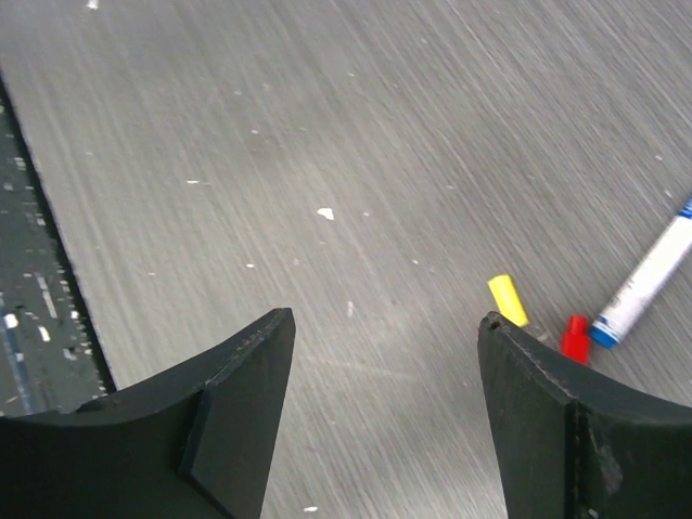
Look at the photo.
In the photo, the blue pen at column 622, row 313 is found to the right of the gripper.
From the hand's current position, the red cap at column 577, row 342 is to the right.
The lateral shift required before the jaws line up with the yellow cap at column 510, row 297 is 0.07 m to the right.
